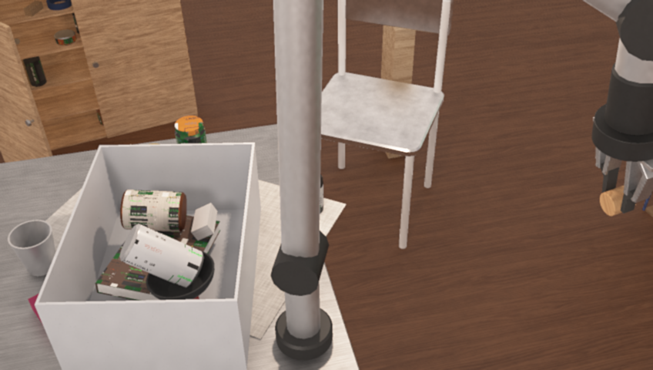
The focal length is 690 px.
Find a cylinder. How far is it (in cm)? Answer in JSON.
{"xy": [612, 201], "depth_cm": 85.9}
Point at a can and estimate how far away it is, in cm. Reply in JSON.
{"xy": [154, 210], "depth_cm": 124.4}
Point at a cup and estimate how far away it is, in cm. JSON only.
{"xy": [35, 254], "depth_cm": 125.3}
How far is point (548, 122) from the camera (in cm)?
321.2
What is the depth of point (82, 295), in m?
1.206
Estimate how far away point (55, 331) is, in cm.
105.8
